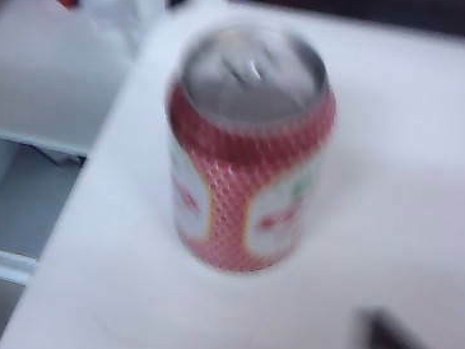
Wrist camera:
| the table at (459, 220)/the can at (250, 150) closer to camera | The can. |
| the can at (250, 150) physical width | 5.7 centimetres. |
